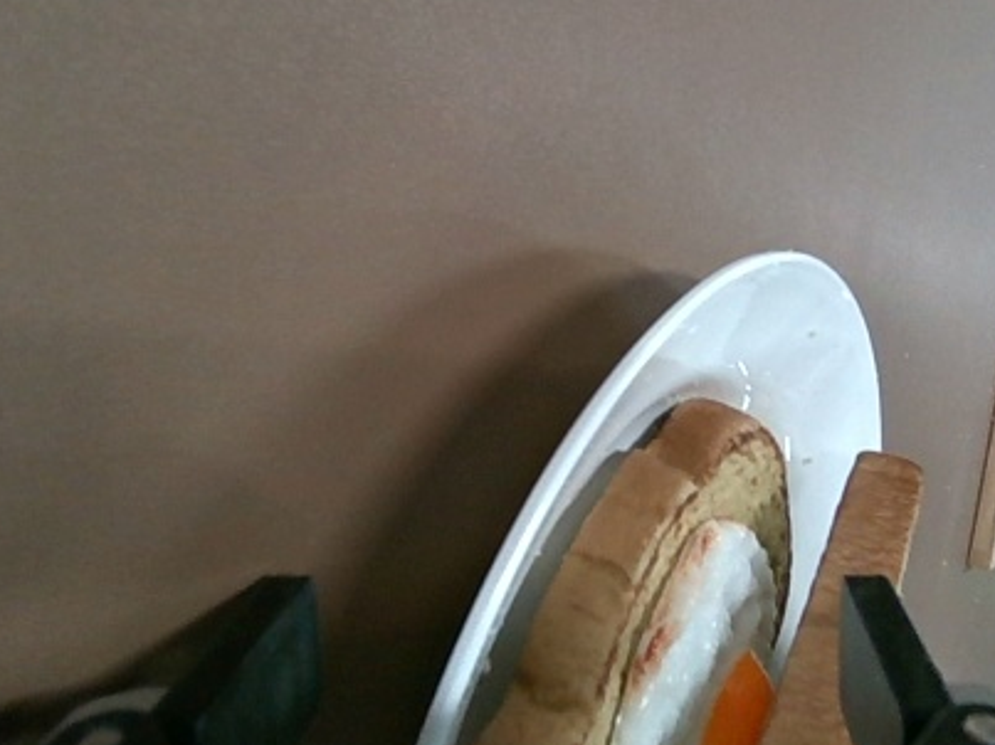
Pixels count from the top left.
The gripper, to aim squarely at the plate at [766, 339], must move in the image up.
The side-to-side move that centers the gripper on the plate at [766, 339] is 0.041 meters to the right.
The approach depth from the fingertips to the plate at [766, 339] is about 0.075 meters.
